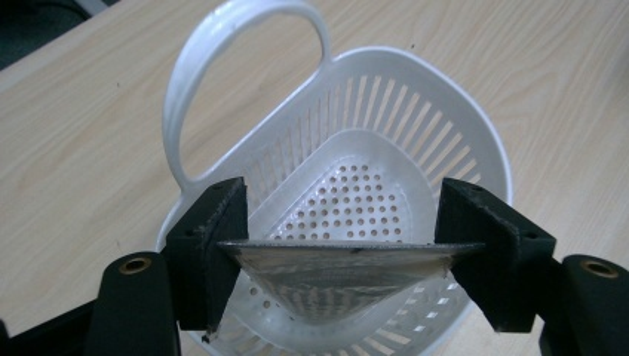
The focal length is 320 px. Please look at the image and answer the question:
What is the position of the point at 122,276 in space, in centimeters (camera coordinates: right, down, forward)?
(-3.8, 2.0, 6.4)

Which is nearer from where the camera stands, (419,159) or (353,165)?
(419,159)

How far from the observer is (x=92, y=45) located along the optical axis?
30.2 centimetres

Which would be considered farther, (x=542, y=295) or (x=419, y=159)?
(x=419, y=159)

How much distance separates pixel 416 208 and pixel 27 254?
0.276 m

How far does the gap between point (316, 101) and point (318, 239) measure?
0.101m

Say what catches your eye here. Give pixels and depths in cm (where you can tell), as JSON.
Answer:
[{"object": "grey metal cone", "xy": [334, 270]}, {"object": "white basket", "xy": [416, 134], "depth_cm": 20.2}]

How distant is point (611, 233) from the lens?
0.237 meters

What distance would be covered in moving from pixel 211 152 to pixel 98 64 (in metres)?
0.145

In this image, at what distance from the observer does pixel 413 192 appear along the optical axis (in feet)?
0.755

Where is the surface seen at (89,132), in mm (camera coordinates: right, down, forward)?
(-187, -38, 265)

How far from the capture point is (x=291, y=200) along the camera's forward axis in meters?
0.234

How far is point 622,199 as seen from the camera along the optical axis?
248 mm

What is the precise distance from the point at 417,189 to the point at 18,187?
0.979 feet

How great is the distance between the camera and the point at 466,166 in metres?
0.174

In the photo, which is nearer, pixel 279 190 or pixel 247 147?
pixel 247 147

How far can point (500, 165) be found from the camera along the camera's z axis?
144 mm

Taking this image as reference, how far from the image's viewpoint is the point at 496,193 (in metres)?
0.145
